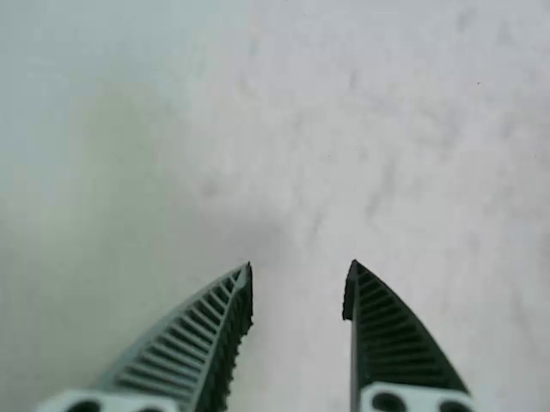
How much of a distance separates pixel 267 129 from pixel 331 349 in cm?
9.2

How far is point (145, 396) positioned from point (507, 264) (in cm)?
13.3

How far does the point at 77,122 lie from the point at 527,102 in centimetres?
18.9

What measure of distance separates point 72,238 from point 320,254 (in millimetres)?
107

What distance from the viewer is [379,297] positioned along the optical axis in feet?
0.363

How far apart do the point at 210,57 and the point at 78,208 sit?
0.088 m

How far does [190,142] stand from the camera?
0.170 m

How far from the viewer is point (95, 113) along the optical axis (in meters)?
0.178

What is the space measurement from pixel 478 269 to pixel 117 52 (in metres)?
0.178

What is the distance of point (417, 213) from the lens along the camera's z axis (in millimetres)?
152

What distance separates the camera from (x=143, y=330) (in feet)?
0.523

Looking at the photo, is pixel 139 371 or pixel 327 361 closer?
pixel 139 371

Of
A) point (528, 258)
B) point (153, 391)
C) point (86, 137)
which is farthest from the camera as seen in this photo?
point (86, 137)

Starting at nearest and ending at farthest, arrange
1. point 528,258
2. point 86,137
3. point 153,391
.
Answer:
1. point 153,391
2. point 528,258
3. point 86,137

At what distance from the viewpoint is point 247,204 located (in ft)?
0.531

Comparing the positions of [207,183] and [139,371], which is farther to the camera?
[207,183]

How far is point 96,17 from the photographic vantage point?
7.25 inches

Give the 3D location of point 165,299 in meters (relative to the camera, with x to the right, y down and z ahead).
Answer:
(-0.041, 0.040, 0.160)

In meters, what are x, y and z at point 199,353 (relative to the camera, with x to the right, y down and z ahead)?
(-0.015, 0.034, 0.088)

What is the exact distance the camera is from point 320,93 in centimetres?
16.5

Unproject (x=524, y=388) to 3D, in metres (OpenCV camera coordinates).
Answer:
(0.092, 0.067, 0.139)

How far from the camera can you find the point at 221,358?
0.090 m

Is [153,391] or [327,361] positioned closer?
[153,391]
